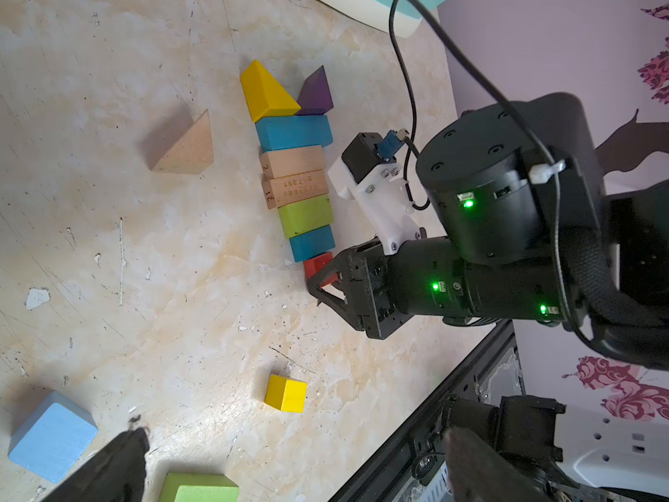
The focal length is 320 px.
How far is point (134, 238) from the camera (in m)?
0.235
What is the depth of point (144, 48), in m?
0.251
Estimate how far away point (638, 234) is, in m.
0.165
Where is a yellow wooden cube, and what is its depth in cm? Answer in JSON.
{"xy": [285, 396], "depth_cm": 27.7}
